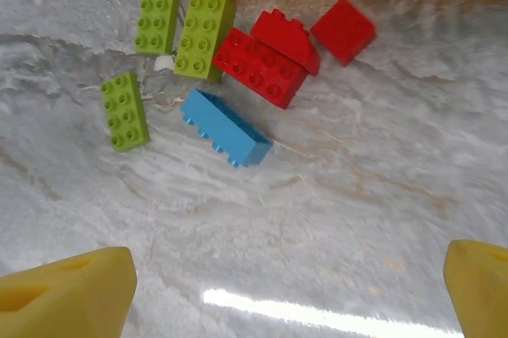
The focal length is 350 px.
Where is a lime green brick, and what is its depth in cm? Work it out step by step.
Position in the image: (121, 93)
Edge pixels: (117, 76), (132, 148)
Apparent span = sqrt((132 - 117)^2 + (148 - 76)^2) = 74 px
Real span ≈ 6.4 cm
Depth = focal length * real span / apparent span = 350 * 6.4 / 74 = 30.3 cm
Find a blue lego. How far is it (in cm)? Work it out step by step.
Position in the image: (235, 137)
Edge pixels: (186, 98), (260, 160)
Apparent span = sqrt((260 - 186)^2 + (160 - 98)^2) = 97 px
Real span ≈ 6.9 cm
Depth = focal length * real span / apparent span = 350 * 6.9 / 97 = 24.9 cm
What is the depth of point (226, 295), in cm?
25.8
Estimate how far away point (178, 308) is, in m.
0.270
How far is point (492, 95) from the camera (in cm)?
21.4
